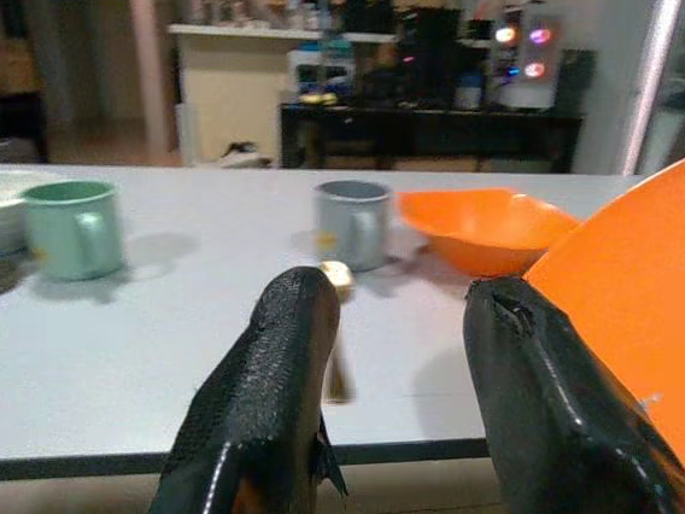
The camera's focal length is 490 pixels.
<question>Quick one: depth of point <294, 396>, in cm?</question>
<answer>Close to 6.2 centimeters.</answer>
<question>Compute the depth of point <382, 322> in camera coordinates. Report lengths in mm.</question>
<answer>Estimated at 417 millimeters.</answer>
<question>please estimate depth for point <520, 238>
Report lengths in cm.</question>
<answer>Depth: 54.7 centimeters.</answer>
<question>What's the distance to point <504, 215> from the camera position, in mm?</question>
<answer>About 586 millimeters from the camera.</answer>
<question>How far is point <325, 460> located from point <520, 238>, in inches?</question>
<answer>Somewhere around 20.3 inches.</answer>
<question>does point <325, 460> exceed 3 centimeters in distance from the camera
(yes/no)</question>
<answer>Yes</answer>
